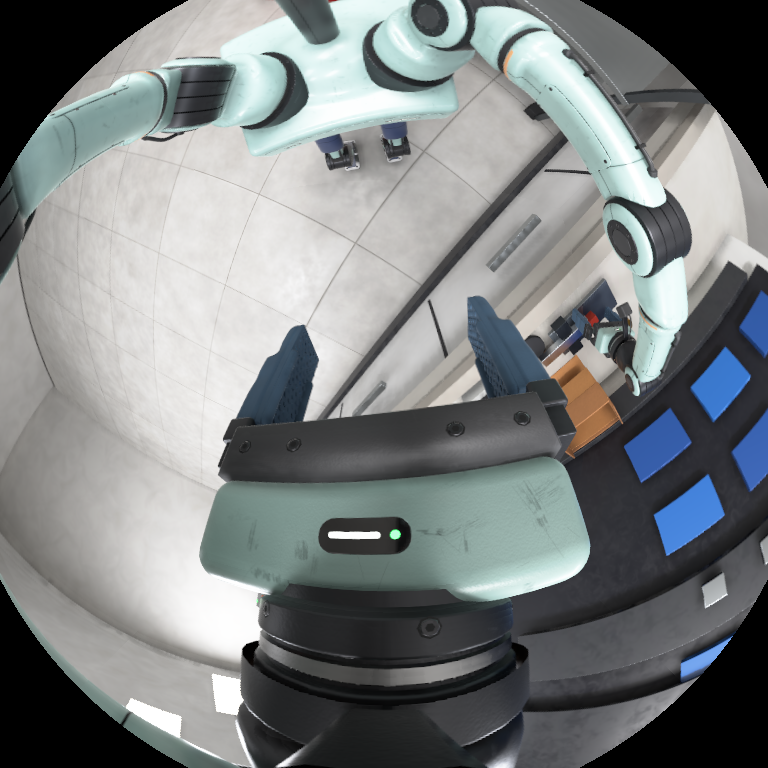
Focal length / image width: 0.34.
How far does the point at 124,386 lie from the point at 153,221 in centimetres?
212.1

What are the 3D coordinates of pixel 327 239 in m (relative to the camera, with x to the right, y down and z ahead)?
(-0.292, -0.748, 1.180)

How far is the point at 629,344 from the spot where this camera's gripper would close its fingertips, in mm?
498

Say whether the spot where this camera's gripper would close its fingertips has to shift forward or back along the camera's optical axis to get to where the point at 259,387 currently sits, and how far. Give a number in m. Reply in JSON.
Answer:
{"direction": "back", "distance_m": 0.043}

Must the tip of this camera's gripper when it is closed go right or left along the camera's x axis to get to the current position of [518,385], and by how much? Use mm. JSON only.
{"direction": "right", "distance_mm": 44}

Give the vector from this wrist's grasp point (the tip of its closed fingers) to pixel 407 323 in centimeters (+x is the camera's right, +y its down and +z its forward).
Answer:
(12.3, -28.9, 120.0)

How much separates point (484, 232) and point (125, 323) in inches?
108.64

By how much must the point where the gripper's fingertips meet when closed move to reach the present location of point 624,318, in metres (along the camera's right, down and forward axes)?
(0.451, -0.091, 0.179)

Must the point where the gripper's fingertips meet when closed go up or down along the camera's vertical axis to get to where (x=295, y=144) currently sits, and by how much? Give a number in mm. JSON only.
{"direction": "up", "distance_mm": 411}

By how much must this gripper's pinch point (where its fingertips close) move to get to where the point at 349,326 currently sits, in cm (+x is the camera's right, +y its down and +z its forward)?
(-21.2, -31.7, 139.3)

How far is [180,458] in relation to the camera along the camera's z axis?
2920 millimetres

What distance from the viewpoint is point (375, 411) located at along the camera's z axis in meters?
1.21

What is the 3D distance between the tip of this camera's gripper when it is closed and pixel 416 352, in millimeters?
972

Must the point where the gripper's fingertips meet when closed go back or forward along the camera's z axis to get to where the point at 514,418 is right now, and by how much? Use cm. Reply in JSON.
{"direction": "back", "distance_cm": 9.1}

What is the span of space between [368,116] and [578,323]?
59.1 centimetres

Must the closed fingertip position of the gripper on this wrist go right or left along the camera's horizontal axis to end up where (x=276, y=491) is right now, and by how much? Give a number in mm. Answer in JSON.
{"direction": "left", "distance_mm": 29}

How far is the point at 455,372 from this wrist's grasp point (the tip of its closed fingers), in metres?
0.55

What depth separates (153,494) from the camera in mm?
2775

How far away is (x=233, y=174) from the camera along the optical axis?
874 millimetres

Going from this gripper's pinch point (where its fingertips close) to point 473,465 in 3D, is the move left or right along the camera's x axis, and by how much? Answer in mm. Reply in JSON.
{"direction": "right", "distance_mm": 18}
